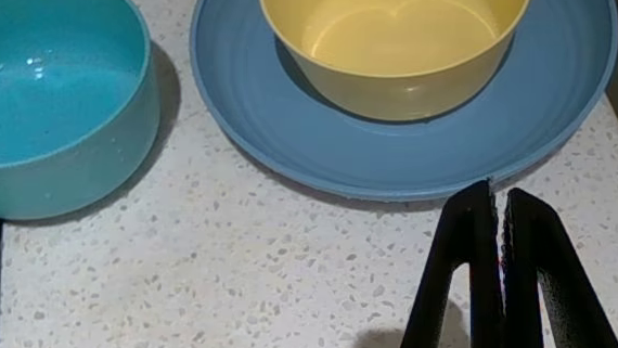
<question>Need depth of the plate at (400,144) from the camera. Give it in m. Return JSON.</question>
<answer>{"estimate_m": 0.339}</answer>
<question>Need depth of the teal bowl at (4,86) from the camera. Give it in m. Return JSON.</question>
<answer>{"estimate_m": 0.383}</answer>
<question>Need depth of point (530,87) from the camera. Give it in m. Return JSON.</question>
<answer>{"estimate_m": 0.340}</answer>
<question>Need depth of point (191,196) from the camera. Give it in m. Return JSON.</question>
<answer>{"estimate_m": 0.350}</answer>
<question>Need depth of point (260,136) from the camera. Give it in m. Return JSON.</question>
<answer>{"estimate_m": 0.344}</answer>
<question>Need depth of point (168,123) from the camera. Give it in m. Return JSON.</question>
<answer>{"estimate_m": 0.375}</answer>
